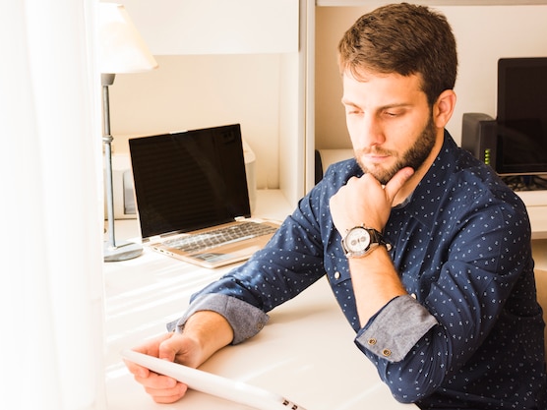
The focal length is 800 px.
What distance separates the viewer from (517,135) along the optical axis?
280 cm

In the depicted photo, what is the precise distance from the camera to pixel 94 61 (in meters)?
0.93

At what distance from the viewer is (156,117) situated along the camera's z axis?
277 cm

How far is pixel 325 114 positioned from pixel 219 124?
404mm

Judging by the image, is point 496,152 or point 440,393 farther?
point 496,152

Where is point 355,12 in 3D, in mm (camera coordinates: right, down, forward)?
(297, -698, 2892)

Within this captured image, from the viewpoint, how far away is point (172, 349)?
1.35m

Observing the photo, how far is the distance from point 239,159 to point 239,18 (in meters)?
0.42

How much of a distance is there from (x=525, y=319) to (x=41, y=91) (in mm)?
995

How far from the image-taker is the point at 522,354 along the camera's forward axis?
1.44 meters

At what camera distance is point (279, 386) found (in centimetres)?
131

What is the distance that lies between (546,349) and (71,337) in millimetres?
990

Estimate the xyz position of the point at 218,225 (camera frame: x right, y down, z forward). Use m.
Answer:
(-0.16, 0.06, 2.29)

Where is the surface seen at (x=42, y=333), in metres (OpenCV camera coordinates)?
(-0.22, 0.13, 0.78)

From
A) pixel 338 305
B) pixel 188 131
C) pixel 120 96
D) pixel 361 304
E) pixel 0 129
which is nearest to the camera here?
pixel 0 129

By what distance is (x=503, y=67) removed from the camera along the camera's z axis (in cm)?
276

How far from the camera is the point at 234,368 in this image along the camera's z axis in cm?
139

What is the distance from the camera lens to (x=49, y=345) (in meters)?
0.79

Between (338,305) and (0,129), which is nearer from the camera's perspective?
(0,129)

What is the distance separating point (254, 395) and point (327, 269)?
54 centimetres

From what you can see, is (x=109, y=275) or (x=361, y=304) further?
(x=109, y=275)

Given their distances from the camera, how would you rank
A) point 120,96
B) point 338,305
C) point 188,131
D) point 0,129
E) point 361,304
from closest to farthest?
1. point 0,129
2. point 361,304
3. point 338,305
4. point 188,131
5. point 120,96

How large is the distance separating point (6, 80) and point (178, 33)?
1.72 meters
